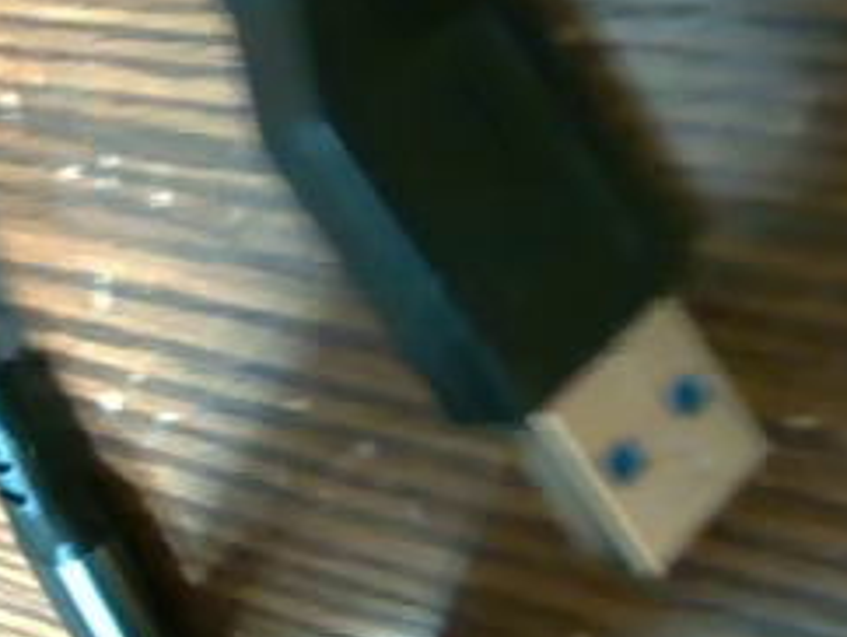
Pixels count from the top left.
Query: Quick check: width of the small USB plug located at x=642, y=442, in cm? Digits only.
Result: 1.4
